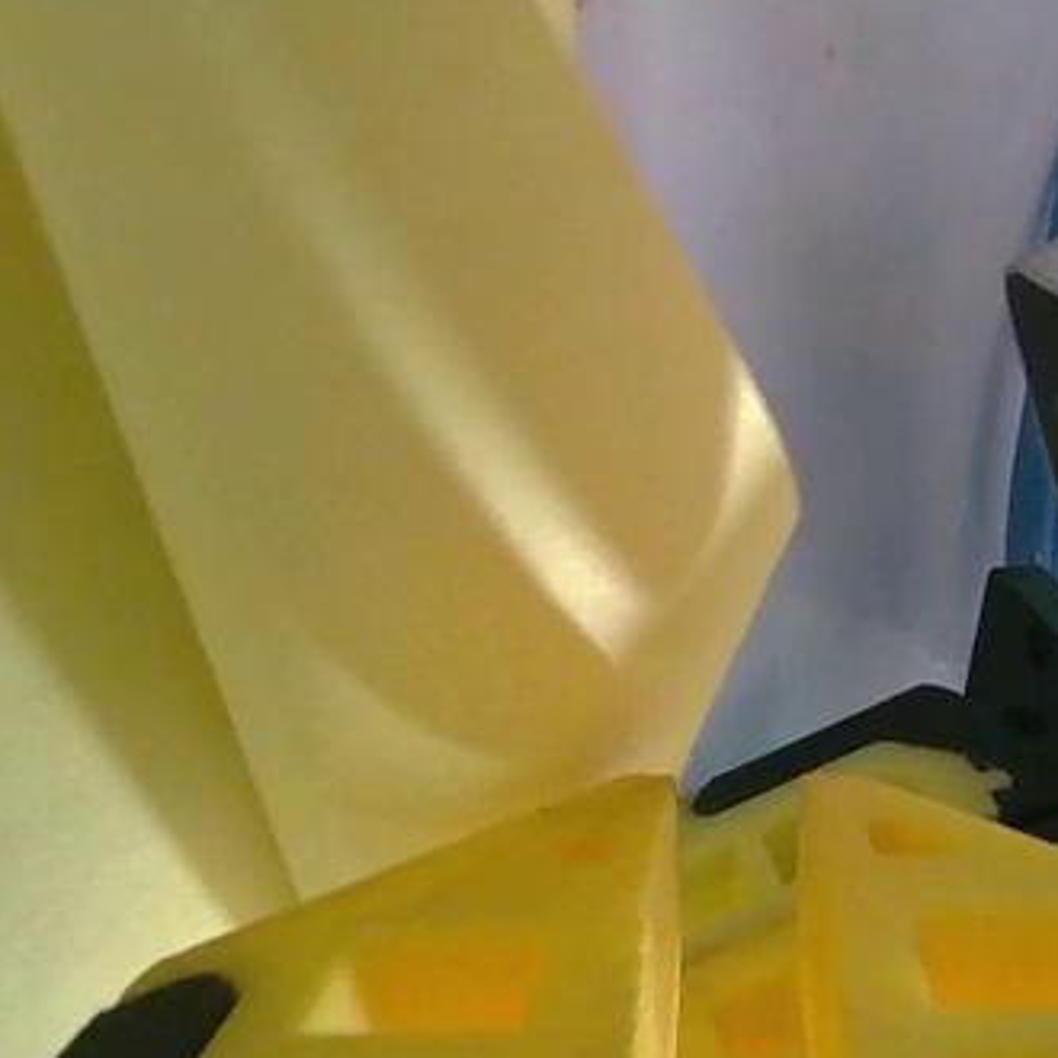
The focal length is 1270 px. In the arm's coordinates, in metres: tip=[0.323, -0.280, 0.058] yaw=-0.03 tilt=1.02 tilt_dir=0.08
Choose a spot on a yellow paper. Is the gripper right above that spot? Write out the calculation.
Yellow paper: pixel (453, 450)
Spot straight below the gripper: (554, 763)
Error right in the image ~ -0.004 m
Error up in the image ~ 0.028 m
Image right, in the arm's axes = (cos(yaw), sin(yaw)) = (cos(-0.03), sin(-0.03)) = (1.000, -0.030)
Image up, in the arm's axes = (-sin(yaw), cos(yaw)) = (0.030, 1.000)
Move = error right * image right + error up * image up = -0.004 * (1.000, -0.030) + 0.028 * (0.030, 1.000) = (-0.003, 0.028) m
Target = tip + move = (0.323, -0.280) + (-0.003, 0.028) = (0.320, -0.252) m
Length of the move = sqrt((-0.003)**2 + 0.028**2) = 0.028 m
Lined up (within 0.02 m)? 0.028 >= 0.02, so no
